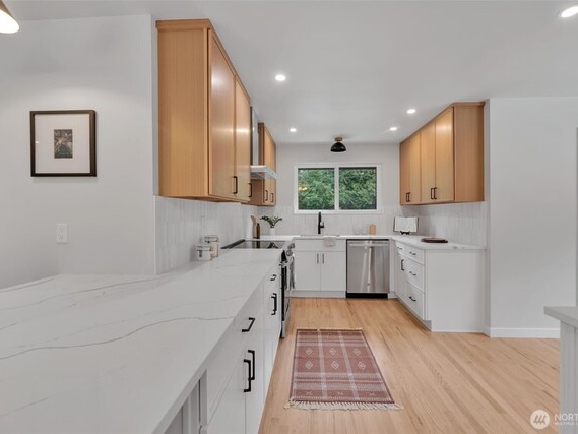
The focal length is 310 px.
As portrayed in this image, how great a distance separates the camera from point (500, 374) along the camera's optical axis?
2321 mm

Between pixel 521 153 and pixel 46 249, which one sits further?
pixel 521 153

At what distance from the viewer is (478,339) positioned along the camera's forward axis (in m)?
2.97

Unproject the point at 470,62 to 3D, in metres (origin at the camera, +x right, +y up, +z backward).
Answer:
(1.36, 1.15, -2.26)

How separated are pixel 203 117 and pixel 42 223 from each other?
1113 mm

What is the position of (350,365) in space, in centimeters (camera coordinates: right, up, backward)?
(51, -121, -249)

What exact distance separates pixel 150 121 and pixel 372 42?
1470 millimetres

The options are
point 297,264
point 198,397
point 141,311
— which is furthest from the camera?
point 297,264

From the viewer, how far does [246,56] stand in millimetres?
2236

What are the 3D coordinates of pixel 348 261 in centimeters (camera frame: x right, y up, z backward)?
(88, -65, -446)

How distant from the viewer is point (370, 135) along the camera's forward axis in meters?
4.47

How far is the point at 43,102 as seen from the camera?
1815mm

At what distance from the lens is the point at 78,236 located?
5.99 feet

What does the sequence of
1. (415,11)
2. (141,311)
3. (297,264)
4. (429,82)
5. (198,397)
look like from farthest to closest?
1. (297,264)
2. (429,82)
3. (415,11)
4. (141,311)
5. (198,397)

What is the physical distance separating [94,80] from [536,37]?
8.92ft

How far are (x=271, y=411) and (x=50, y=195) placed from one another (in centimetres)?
185

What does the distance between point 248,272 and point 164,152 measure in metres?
0.88

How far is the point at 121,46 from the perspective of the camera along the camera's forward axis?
1793mm

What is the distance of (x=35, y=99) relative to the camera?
1815mm

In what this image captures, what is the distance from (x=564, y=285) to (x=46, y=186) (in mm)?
4320

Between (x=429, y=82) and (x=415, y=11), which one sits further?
(x=429, y=82)

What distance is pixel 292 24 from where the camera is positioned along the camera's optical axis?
183 centimetres

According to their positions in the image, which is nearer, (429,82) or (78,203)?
(78,203)
